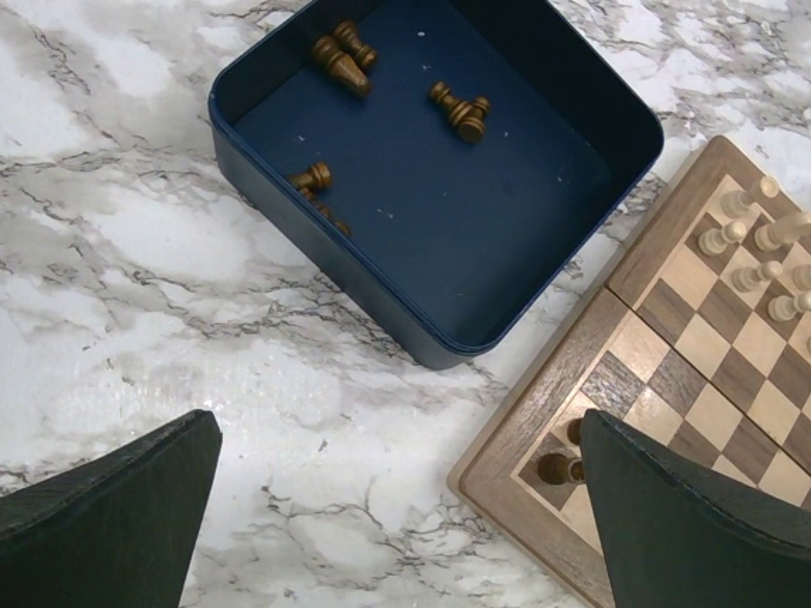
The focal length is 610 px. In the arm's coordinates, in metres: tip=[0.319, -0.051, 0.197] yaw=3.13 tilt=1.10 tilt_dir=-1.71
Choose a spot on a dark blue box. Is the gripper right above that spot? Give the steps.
Dark blue box: at (473, 217)
Going straight down, the gripper lands at: (323, 454)
Offset right in the picture ≈ 0.082 m
Offset up in the picture ≈ 0.139 m
Picture right, in the arm's axes = (cos(yaw), sin(yaw)) = (cos(3.13), sin(3.13)) = (-1.000, 0.012)
Picture up, in the arm's axes = (-sin(yaw), cos(yaw)) = (-0.012, -1.000)
Move = offset right × picture right + offset up × picture up = 0.082 × (-1.000, 0.012) + 0.139 × (-0.012, -1.000) = (-0.084, -0.138) m
Goal = tip + move = (0.319, -0.051) + (-0.084, -0.138) = (0.235, -0.189) m
Distance to move = √((-0.084)² + (-0.138)²) = 0.162 m
Lined up (within 0.02 m)? 0.162 ≥ 0.02, so no
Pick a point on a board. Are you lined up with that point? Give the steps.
Board: at (669, 353)
Going straight down, the gripper lands at: (323, 454)
Offset right in the picture ≈ 0.194 m
Offset up in the picture ≈ 0.058 m
Picture right, in the arm's axes = (cos(yaw), sin(yaw)) = (cos(3.13), sin(3.13)) = (-1.000, 0.012)
Picture up, in the arm's axes = (-sin(yaw), cos(yaw)) = (-0.012, -1.000)
Move = offset right × picture right + offset up × picture up = 0.194 × (-1.000, 0.012) + 0.058 × (-0.012, -1.000) = (-0.195, -0.056) m
Goal = tip + move = (0.319, -0.051) + (-0.195, -0.056) = (0.124, -0.107) m
Distance to move = √((-0.195)² + (-0.056)²) = 0.203 m
Lined up (within 0.02 m)? 0.203 ≥ 0.02, so no
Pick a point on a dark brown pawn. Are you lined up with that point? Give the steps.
Dark brown pawn: at (344, 34)
Going straight down, the gripper lands at: (323, 454)
Offset right in the picture ≈ 0.000 m
Offset up in the picture ≈ 0.235 m
Picture right, in the arm's axes = (cos(yaw), sin(yaw)) = (cos(3.13), sin(3.13)) = (-1.000, 0.012)
Picture up, in the arm's axes = (-sin(yaw), cos(yaw)) = (-0.012, -1.000)
Move = offset right × picture right + offset up × picture up = 0.000 × (-1.000, 0.012) + 0.235 × (-0.012, -1.000) = (-0.003, -0.235) m
Goal = tip + move = (0.319, -0.051) + (-0.003, -0.235) = (0.316, -0.286) m
Distance to move = √((-0.003)² + (-0.235)²) = 0.235 m
Lined up (within 0.02 m)? 0.235 ≥ 0.02, so no
